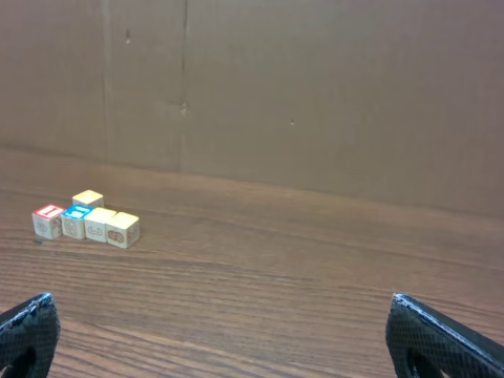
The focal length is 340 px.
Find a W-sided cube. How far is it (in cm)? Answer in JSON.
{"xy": [47, 221], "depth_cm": 41.5}
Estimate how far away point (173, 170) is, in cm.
65.4
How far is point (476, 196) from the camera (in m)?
0.576
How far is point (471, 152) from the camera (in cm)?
54.8
